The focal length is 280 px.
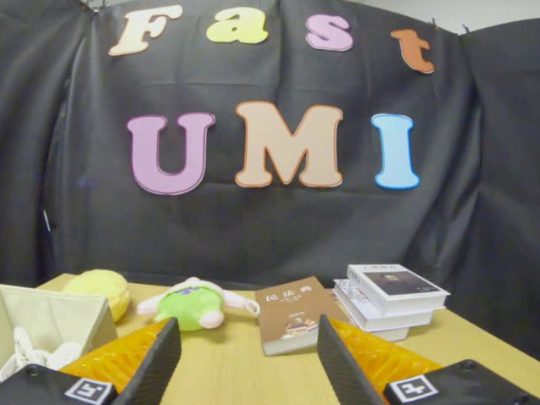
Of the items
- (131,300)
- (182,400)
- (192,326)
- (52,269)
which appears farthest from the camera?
(52,269)

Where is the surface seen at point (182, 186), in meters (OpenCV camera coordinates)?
(-0.295, -0.063, 0.911)

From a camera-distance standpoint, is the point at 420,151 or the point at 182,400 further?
the point at 420,151

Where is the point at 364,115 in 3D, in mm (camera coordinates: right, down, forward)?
(341, -359, 913)

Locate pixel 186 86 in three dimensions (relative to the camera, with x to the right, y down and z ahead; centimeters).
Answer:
(-29.1, -47.7, 88.0)

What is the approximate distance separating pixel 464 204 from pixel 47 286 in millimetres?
1539

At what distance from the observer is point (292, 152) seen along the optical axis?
3.008 ft

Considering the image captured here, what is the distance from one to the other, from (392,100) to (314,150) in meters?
0.397

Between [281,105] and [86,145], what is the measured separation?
0.732 metres

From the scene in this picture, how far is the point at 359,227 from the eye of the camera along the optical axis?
939 millimetres

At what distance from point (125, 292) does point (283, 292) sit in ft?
1.224

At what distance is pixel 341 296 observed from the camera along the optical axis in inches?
25.69

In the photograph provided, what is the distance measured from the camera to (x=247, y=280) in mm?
951

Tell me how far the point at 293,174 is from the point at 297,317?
1.837 feet

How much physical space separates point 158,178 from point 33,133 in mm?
556

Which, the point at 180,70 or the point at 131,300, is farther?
the point at 180,70

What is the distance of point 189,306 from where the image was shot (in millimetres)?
461

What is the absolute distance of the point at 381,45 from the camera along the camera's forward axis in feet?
2.921

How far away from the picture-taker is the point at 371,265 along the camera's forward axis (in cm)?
75.7

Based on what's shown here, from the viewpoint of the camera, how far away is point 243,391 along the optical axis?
31.7 cm

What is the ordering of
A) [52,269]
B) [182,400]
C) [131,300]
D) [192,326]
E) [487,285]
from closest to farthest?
1. [182,400]
2. [192,326]
3. [131,300]
4. [487,285]
5. [52,269]

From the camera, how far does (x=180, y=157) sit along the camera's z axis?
0.902 m
